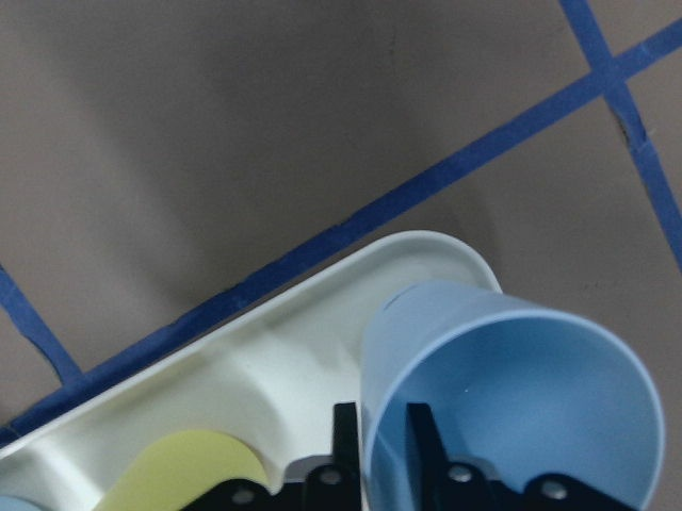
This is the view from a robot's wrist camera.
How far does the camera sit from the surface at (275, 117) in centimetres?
18.4 cm, roughly.
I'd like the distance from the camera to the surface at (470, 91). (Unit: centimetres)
Looks like 19.0 cm.
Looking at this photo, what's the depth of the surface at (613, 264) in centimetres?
20.8 cm from the camera.
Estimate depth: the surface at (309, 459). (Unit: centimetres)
Around 11.9 cm.
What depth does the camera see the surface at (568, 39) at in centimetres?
Looks like 19.1 cm.
